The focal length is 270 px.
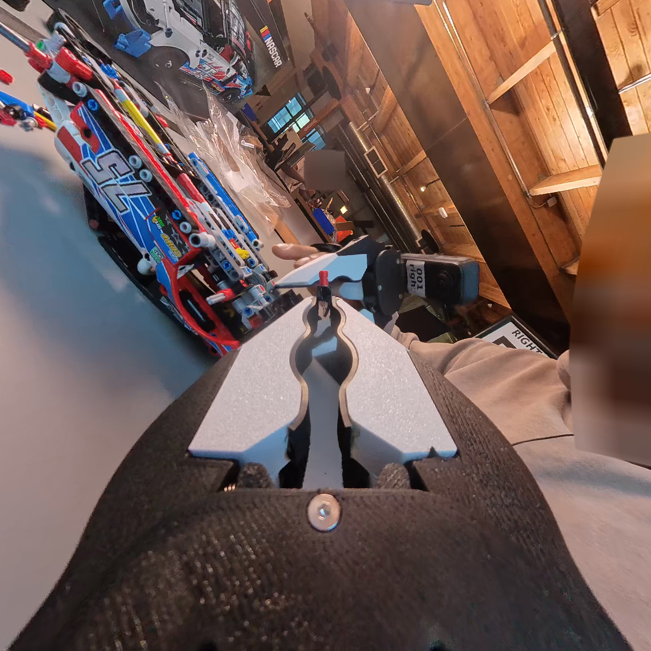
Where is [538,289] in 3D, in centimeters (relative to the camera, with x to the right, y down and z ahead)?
(320.4, -54.7, 410.0)

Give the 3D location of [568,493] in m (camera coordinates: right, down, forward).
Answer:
(0.211, 0.145, 0.237)

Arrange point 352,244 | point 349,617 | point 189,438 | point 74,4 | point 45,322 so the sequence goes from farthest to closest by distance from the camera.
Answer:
1. point 74,4
2. point 352,244
3. point 45,322
4. point 189,438
5. point 349,617

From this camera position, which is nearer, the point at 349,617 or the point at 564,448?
the point at 349,617

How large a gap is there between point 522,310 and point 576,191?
1.825 metres

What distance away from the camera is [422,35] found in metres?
3.126

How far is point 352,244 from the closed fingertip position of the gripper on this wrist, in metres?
0.124

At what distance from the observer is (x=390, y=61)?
10.558 ft

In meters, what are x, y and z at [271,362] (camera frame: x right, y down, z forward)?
(-0.018, 0.012, 0.091)

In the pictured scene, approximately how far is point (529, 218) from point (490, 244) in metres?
0.534

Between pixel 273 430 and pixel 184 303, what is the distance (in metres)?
0.145

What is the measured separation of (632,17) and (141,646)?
373.5 cm

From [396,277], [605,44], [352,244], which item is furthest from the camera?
[605,44]

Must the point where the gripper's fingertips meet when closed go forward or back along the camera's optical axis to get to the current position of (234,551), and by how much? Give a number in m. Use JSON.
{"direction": "back", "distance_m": 0.107}

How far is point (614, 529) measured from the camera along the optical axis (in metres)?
0.206

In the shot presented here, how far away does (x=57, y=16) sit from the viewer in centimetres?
30.1

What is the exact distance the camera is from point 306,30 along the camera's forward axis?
4.965 m

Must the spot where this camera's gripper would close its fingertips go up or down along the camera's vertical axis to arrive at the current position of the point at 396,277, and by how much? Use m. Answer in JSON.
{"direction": "up", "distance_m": 0.039}

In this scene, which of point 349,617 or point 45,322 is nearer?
point 349,617

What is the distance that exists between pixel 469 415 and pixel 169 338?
185 mm

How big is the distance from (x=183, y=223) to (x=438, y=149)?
4.328 m

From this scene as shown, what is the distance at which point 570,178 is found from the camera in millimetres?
3004

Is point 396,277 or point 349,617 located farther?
point 396,277

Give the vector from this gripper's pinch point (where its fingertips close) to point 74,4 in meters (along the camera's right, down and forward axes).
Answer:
(-0.322, -0.398, 0.199)

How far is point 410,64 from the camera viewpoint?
10.579 feet

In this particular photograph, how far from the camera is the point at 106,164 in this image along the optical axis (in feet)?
0.500

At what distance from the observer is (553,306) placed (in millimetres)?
4122
